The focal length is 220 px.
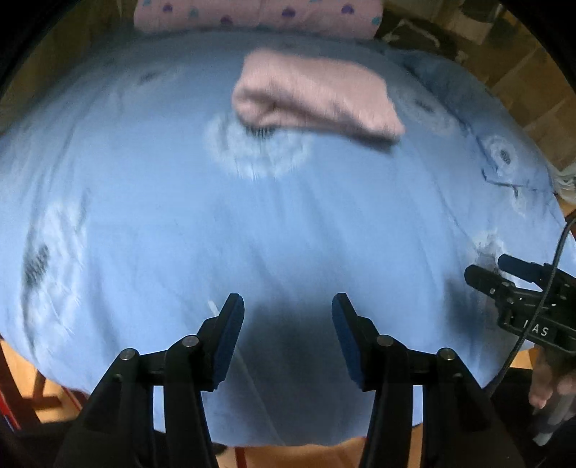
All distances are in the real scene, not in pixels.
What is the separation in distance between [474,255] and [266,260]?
0.270 m

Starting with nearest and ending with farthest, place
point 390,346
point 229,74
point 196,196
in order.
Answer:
point 390,346
point 196,196
point 229,74

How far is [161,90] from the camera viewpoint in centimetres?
26.6

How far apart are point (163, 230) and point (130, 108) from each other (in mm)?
261

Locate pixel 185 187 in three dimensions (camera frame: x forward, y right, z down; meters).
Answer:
(0.200, -0.101, -0.054)

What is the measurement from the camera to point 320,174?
230 mm

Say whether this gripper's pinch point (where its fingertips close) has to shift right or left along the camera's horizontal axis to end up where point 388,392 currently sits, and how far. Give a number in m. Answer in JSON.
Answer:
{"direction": "right", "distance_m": 0.031}

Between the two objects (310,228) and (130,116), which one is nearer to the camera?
(310,228)

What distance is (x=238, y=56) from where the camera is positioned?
34.4 cm

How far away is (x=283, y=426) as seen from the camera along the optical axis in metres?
0.129

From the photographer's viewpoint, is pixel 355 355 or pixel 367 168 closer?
pixel 355 355

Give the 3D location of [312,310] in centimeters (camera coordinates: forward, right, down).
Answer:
(17.0, 2.0, 5.5)

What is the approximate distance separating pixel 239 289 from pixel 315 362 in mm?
83

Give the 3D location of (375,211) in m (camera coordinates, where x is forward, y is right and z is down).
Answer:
(0.219, 0.094, -0.032)

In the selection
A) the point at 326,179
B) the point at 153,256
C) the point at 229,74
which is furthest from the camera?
the point at 229,74

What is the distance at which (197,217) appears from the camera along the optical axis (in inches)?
7.44

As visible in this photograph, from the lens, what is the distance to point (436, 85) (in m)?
0.426

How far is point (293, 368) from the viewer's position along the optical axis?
14.9cm

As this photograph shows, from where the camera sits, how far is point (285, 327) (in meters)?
0.162

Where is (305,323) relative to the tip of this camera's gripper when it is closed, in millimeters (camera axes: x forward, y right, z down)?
(35, 15, 29)

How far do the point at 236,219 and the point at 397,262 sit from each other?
0.523 ft

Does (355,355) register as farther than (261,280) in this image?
No

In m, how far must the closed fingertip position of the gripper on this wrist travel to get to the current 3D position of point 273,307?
0.041

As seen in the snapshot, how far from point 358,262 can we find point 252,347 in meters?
0.116

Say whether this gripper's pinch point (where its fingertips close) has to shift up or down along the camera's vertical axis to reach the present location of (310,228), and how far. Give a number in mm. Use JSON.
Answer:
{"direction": "up", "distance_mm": 47}

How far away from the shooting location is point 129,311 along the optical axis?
0.466 feet

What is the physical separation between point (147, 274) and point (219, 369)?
0.420 ft
